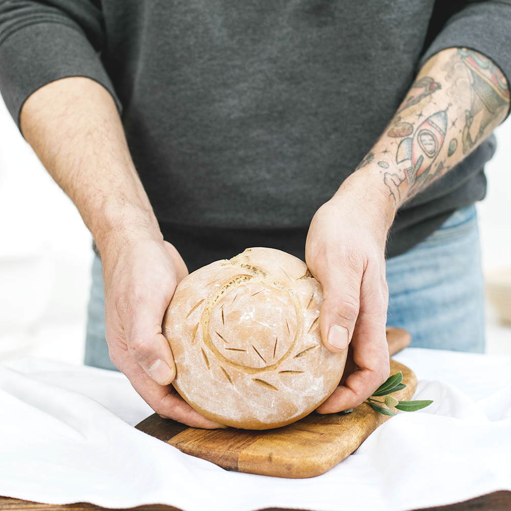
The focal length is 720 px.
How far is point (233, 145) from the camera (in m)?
0.91
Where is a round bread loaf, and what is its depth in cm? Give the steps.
Position in the image: (250, 341)
Edge pixels: (223, 260), (281, 425)
Span in the image = √((281 − 223)² + (425 − 260)²) = 175 px
Real span ≈ 15.9 cm
Distance from the camera = focal length × real span ÷ span in the image = 720 × 15.9 ÷ 175 = 65.4 cm
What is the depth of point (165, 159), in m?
0.94
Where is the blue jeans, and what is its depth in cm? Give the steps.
Position in the image: (413, 294)
Edge pixels: (88, 325), (480, 282)
Span in the image = √((480 − 88)² + (325 − 282)²) = 394 px
Real span ≈ 53.4 cm
Distance from the camera = focal length × real span ÷ span in the image = 720 × 53.4 ÷ 394 = 97.6 cm
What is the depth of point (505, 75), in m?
0.83
